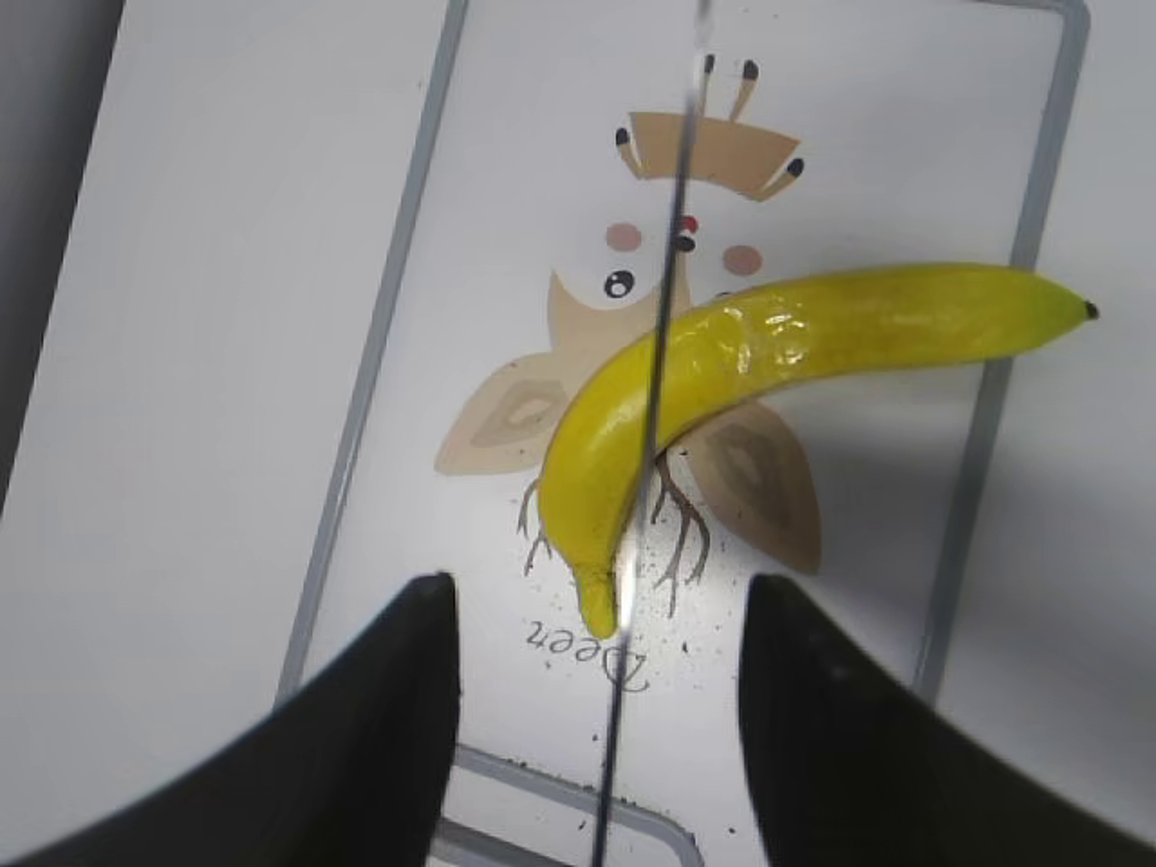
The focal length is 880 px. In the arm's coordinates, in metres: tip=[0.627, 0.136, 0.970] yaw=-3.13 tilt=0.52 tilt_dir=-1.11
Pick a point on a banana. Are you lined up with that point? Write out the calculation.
Banana: at (936, 315)
Where the gripper would land: (725, 559)
Offset right in the image ≈ 0.066 m
Offset up in the image ≈ 0.076 m
Image right, in the arm's axes = (cos(yaw), sin(yaw)) = (cos(-3.13), sin(-3.13)) = (-1.000, -0.012)
Image up, in the arm's axes = (-sin(yaw), cos(yaw)) = (0.012, -1.000)
Move = offset right × image right + offset up × image up = 0.066 × (-1.000, -0.012) + 0.076 × (0.012, -1.000) = (-0.065, -0.077) m
Target = tip + move = (0.627, 0.136) + (-0.065, -0.077) = (0.562, 0.059) m
Length of the move = √((-0.065)² + (-0.077)²) = 0.101 m
Lined up (within 0.02 m)? 0.101 ≥ 0.02, so no
